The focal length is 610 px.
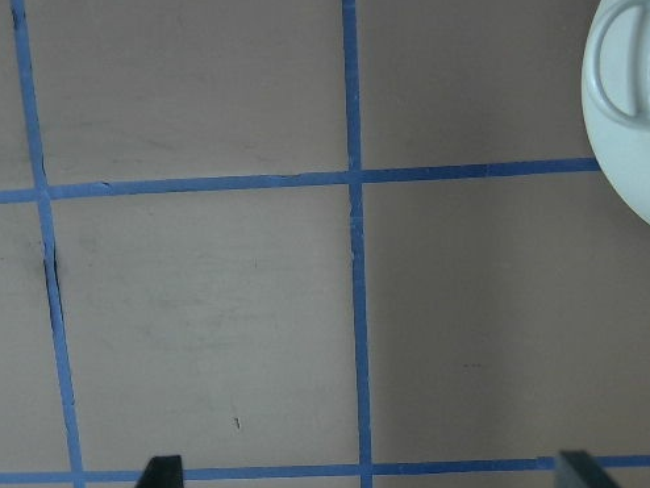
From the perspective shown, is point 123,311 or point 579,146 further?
point 123,311

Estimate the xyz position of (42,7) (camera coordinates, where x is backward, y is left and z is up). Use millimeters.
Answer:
(-443, 207, 174)

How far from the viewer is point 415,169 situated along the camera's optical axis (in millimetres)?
454

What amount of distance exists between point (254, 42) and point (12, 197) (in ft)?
0.73

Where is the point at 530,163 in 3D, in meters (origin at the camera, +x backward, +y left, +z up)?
(-0.451, -0.152, 0.059)

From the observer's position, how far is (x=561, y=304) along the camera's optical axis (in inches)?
18.44

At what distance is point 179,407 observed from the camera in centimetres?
49.3

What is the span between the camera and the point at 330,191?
18.08 inches

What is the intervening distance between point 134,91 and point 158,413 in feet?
0.84

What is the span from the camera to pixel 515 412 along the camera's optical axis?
1.589 feet

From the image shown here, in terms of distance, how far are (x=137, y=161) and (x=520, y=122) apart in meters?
0.29

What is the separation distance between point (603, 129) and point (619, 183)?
4.4 cm

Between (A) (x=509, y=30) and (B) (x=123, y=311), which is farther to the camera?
(B) (x=123, y=311)

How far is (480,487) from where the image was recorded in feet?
1.63

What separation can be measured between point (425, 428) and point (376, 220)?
0.17 meters

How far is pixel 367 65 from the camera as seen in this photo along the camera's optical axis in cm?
44.3

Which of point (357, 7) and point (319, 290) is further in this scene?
point (319, 290)

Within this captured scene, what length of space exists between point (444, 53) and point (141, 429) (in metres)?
0.38

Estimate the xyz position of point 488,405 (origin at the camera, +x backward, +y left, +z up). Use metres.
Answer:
(-0.484, -0.130, -0.129)

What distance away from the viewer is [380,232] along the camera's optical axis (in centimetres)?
46.3

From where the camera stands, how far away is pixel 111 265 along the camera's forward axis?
47.4 cm
